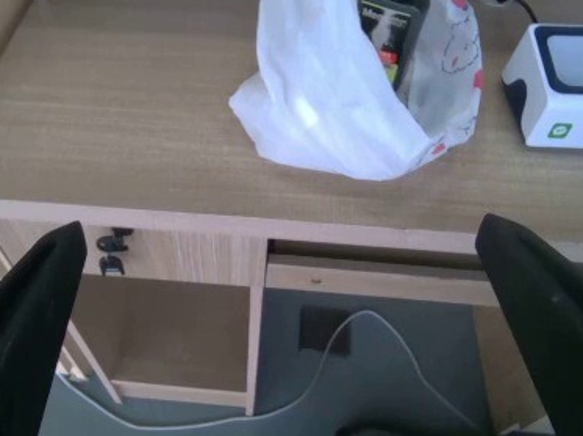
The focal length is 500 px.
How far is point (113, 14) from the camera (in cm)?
60.7
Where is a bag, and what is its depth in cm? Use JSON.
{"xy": [327, 117], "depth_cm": 42.2}
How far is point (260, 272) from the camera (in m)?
0.53
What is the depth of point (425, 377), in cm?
107.4
